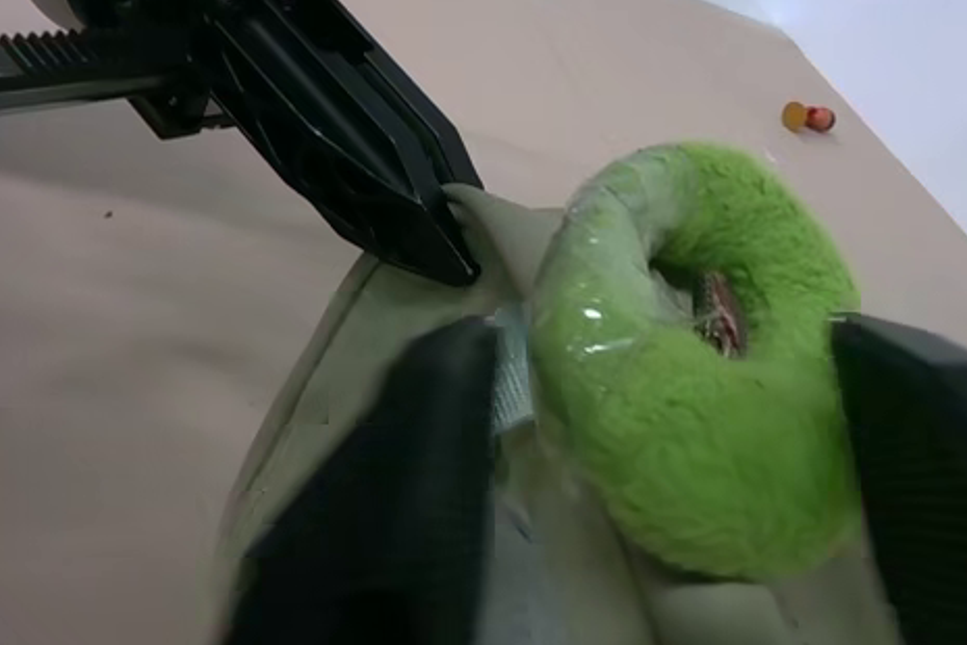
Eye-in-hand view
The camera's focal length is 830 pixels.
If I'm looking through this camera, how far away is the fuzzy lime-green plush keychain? approximately 94 mm
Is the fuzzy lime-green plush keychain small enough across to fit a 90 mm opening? yes
